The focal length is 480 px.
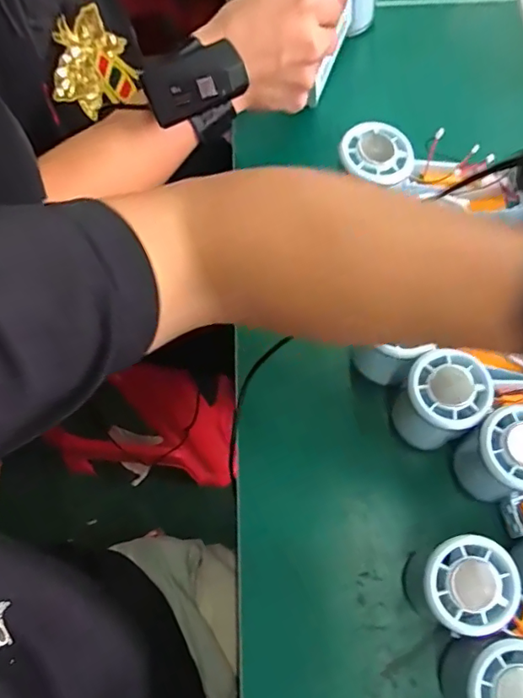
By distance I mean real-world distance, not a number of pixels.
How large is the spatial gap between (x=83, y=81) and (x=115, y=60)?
2.17 inches

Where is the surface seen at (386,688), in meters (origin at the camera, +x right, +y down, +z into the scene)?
(0.083, 0.227, 0.269)

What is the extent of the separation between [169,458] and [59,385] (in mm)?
804

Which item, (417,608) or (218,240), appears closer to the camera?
(218,240)

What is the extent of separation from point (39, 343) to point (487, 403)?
25.6 cm

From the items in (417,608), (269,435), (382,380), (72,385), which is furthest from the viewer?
(269,435)

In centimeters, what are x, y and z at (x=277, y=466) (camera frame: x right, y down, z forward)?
(1.6, 11.1, 42.3)

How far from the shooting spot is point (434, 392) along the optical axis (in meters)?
0.305

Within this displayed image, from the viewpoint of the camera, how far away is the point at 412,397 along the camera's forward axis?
0.308m

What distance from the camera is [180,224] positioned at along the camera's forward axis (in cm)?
24.5

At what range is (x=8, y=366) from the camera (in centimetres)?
21.0

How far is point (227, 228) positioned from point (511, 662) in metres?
0.274

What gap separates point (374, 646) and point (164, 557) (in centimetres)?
25.4

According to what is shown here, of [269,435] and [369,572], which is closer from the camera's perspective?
[369,572]

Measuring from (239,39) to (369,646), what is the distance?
45.7 centimetres

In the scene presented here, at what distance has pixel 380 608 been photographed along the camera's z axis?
0.294m

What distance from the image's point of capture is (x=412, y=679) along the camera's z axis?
26.9 centimetres

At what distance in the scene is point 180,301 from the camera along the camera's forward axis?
25.2 cm

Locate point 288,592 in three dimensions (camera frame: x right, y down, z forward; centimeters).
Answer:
(2.2, 20.7, 36.8)

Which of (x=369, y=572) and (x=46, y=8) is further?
(x=46, y=8)

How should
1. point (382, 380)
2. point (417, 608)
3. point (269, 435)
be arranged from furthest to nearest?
point (269, 435) > point (382, 380) > point (417, 608)

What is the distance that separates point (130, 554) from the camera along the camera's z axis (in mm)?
474

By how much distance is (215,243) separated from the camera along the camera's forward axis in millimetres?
244
